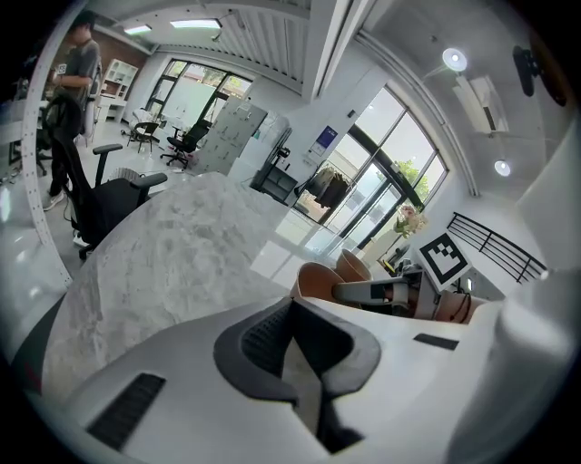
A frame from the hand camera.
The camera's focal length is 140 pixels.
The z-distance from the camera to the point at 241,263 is 0.19 m.
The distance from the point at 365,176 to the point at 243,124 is 3.15 m.
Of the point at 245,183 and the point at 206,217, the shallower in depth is the point at 206,217.
